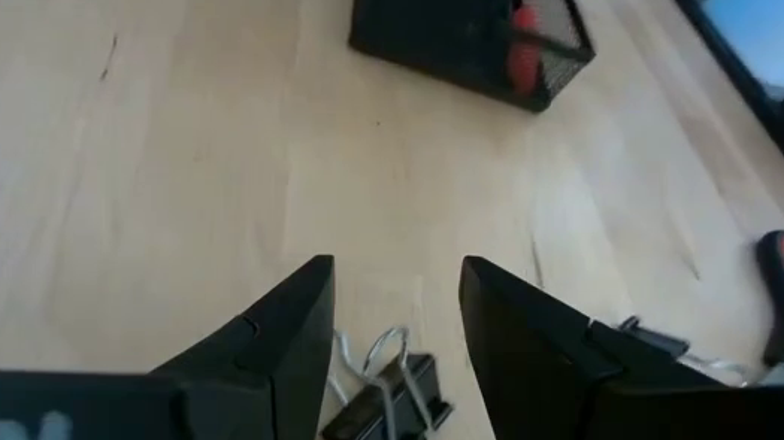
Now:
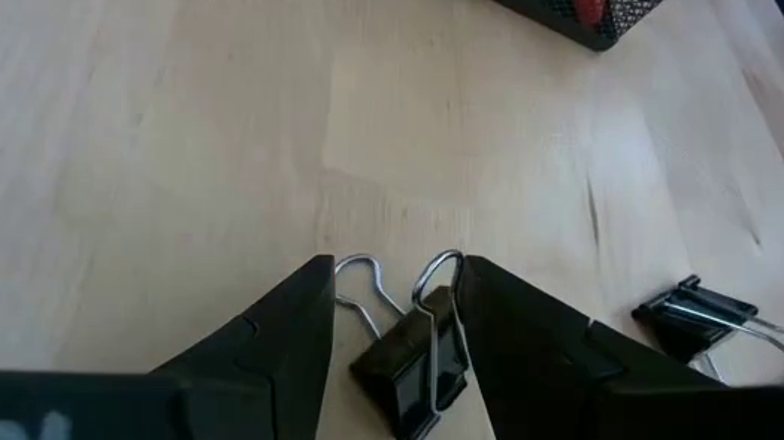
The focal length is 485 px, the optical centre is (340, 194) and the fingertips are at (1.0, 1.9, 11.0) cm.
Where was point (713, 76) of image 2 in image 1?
[646, 124]
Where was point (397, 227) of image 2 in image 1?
[350, 307]
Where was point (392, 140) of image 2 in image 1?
[345, 221]
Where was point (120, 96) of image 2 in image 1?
[101, 205]
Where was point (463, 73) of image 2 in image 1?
[409, 148]
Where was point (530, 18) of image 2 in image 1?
[470, 89]
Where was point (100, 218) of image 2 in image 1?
[87, 320]
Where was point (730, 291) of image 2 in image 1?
[668, 328]
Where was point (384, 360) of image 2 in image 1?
[353, 421]
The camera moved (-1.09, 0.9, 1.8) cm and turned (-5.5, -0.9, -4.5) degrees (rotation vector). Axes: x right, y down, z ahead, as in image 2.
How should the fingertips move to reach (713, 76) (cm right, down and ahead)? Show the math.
Match in image 1: (646, 124)
Lens distortion: small
Corrected for the turn = (646, 124) rotated by (5.5, 0.9, 4.5) degrees = (668, 100)
Parallax in x = 668 − 713 = -45 px
Pixels from centre = 668 − 340 = 328 px
Depth = (focal length × move right − pixels from centre × move ahead) ÷ parallax = (485 × (-1.09) − 328 × 1.8) ÷ (-45) = (-528.65 − 590.4) ÷ (-45) = -1119.05 ÷ (-45) = 24.9 cm
Right of the camera ≈ 19.4 cm
Down from the camera ≈ -6.2 cm
Offset = (right, down, depth) − fingertips = (19.4, -6.2, 24.9) − (1.0, 1.9, 11.0) = (18.4, -8.1, 13.9) cm
Between the fingers? no
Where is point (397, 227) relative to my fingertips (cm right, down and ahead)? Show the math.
Match in image 1: (350, 307)
Lens distortion: small
Corrected for the turn = (350, 307) rotated by (5.5, 0.9, 4.5) degrees = (350, 260)
Parallax in x = 350 − 397 = -47 px
Pixels from centre = 350 − 340 = 10 px
Depth = (focal length × move right − pixels from centre × move ahead) ÷ parallax = (485 × (-1.09) − 10 × 1.8) ÷ (-47) = (-528.65 − 18) ÷ (-47) = -546.65 ÷ (-47) = 11.6 cm
Right of the camera = (x − centre x) × depth ÷ focal length = (397 − 340) × 11.6 ÷ 485 = 1.4 cm
Down from the camera = (y − centre y) × depth ÷ focal length = (227 − 194) × 11.6 ÷ 485 = 0.8 cm
Offset = (right, down, depth) − fingertips = (1.4, 0.8, 11.6) − (1.0, 1.9, 11.0) = (0.4, -1.1, 0.6) cm
Between the fingers? maybe
